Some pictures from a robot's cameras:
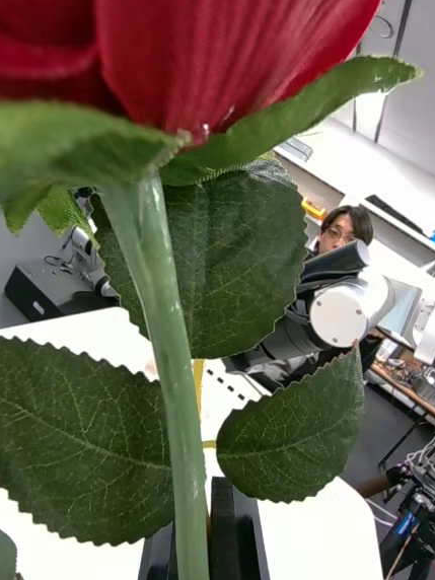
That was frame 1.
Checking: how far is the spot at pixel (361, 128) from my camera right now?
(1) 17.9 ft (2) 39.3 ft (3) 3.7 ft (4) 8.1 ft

1

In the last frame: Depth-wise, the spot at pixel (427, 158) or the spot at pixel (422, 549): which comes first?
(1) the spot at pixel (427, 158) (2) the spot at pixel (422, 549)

2

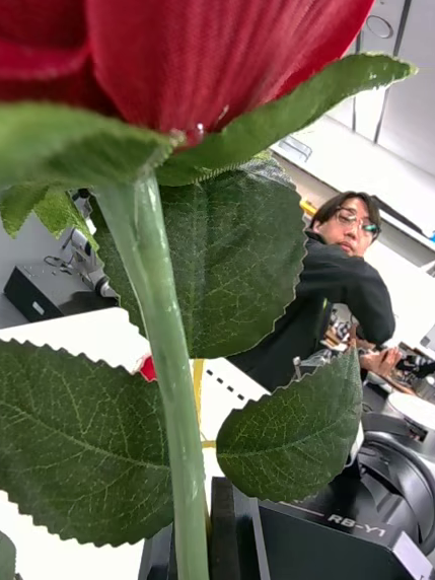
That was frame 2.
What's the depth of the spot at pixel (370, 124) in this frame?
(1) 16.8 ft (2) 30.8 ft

1

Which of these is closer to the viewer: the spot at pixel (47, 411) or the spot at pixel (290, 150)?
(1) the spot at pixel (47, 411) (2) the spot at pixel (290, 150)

1

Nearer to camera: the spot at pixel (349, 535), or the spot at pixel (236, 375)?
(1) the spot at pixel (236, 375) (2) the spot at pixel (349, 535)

2

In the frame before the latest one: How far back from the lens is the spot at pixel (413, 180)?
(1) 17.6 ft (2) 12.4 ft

1

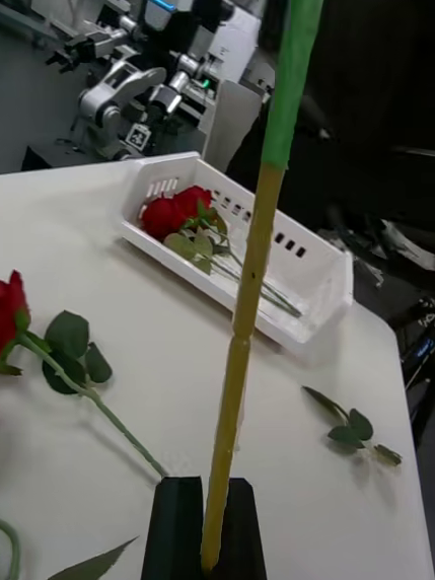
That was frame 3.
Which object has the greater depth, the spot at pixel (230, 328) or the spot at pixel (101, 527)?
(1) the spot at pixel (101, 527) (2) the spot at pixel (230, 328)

2

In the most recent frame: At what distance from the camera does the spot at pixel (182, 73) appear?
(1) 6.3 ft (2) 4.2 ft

1

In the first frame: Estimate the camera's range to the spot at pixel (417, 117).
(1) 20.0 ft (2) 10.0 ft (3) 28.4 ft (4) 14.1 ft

4

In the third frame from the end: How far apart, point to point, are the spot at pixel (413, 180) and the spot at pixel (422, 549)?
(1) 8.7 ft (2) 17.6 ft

2

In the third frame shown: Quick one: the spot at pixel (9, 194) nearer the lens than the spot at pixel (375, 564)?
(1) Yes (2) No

2

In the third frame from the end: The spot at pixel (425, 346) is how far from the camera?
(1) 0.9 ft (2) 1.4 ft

2

